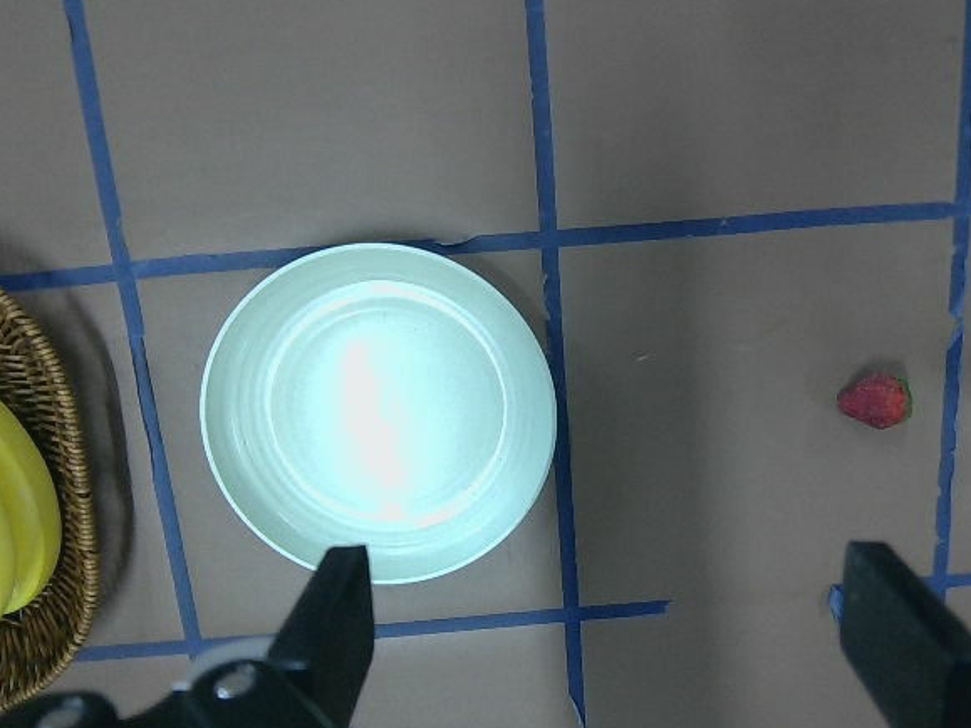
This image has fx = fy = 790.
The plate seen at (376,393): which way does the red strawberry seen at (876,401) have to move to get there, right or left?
left

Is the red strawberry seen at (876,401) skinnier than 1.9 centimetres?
no

